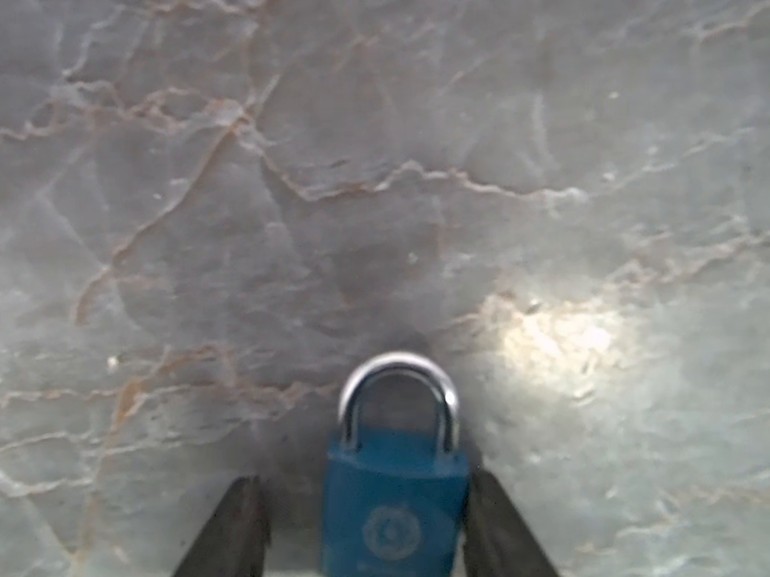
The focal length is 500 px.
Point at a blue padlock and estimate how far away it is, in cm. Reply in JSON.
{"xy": [397, 475], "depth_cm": 8.8}
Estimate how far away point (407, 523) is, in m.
0.089
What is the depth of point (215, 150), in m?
0.083
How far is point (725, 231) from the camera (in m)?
0.085
